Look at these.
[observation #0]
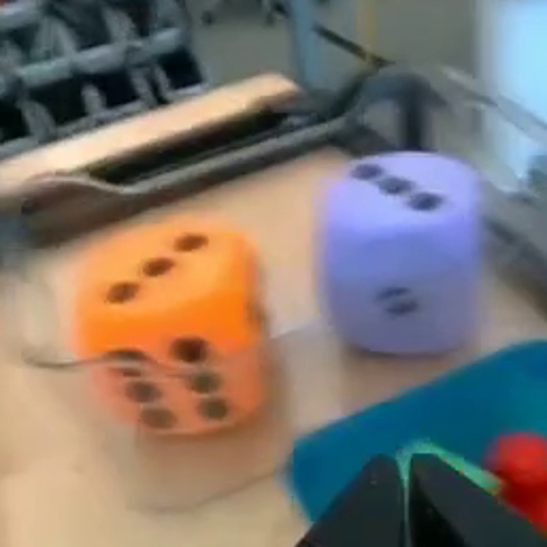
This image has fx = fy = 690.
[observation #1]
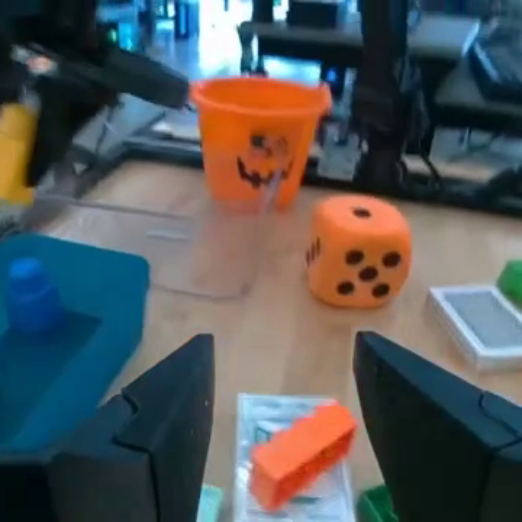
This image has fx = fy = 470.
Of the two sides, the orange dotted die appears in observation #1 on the right.
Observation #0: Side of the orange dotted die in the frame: left.
